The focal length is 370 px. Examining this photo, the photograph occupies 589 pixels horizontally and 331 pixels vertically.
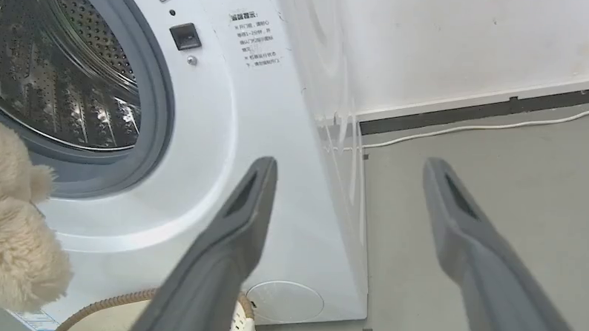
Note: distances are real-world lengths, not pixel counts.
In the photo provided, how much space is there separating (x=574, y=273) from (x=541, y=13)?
0.548 m

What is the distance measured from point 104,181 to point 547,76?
3.037ft

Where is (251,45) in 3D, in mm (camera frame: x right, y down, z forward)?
(-36, -101, 306)

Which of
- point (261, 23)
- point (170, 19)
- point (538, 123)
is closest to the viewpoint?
point (261, 23)

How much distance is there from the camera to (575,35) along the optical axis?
0.726 meters

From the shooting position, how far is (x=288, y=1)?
296mm

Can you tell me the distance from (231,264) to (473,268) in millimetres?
51

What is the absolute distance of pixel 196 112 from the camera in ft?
1.253

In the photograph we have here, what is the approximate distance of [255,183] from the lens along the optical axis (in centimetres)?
10.0

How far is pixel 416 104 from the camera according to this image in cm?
89.9

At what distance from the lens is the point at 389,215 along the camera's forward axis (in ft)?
2.438

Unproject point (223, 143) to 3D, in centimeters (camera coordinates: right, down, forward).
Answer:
(-7.4, -2.4, 39.6)

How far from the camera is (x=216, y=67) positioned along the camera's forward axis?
1.126 feet

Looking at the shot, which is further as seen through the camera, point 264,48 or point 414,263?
point 414,263

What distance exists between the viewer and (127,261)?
52.5cm

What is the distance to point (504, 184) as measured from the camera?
28.00 inches

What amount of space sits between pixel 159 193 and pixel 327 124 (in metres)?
0.221

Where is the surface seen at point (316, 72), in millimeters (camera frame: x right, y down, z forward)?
(23, -99, 380)

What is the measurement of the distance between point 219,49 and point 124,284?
40.4 centimetres

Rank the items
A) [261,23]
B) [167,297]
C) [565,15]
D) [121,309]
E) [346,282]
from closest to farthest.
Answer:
[167,297], [261,23], [346,282], [121,309], [565,15]

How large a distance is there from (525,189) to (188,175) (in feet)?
2.105

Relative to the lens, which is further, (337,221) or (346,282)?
(346,282)

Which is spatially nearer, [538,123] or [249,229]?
[249,229]
